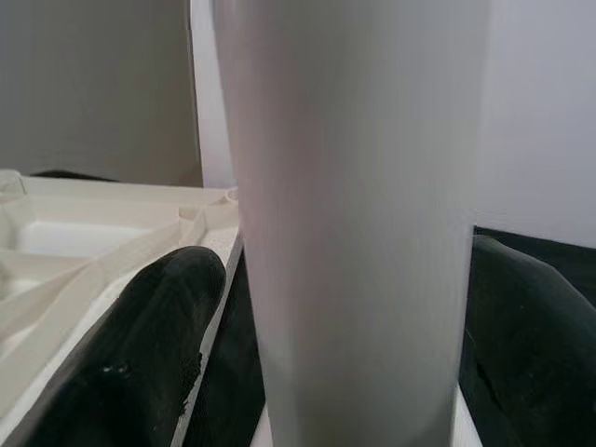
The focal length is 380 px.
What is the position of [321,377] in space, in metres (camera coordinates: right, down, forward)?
(0.004, 0.028, 0.067)

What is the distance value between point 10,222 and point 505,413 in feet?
1.655

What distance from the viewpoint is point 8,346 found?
256 mm

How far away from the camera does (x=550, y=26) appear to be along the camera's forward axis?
0.399 m

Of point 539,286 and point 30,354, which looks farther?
point 30,354

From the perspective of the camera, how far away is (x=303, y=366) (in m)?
0.068

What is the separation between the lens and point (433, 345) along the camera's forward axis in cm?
6.9

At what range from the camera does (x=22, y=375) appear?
0.229m

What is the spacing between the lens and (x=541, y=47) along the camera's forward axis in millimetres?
407

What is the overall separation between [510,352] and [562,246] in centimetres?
51.1

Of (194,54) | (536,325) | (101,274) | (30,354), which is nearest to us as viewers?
(536,325)

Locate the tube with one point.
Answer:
[363, 234]

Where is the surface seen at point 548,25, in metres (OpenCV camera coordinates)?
(0.264, -0.206, 0.399)

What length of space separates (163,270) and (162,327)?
0.015 m

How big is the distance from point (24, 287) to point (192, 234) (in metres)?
0.154

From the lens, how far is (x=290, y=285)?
6.6 cm

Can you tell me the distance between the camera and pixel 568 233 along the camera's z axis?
486 millimetres

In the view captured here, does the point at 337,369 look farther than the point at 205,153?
No
